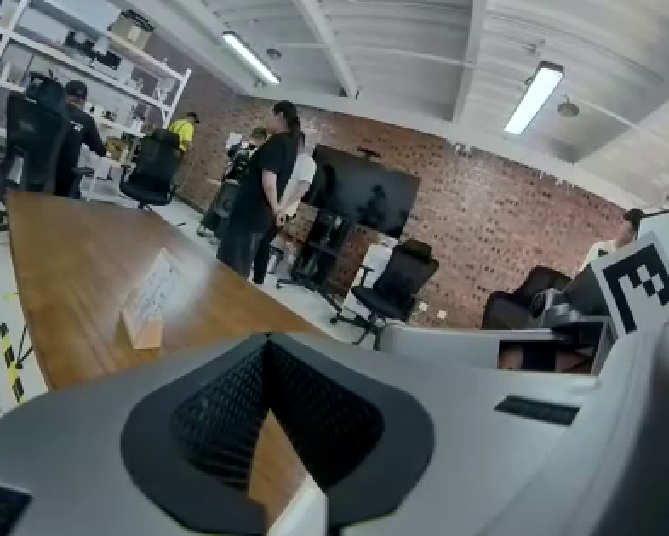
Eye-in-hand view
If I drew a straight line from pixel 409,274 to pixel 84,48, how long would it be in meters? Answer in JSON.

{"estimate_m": 5.17}

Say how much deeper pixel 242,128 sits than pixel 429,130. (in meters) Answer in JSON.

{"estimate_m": 0.82}

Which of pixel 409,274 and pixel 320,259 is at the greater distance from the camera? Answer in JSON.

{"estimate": "pixel 320,259"}

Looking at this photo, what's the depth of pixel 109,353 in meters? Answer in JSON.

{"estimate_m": 0.29}

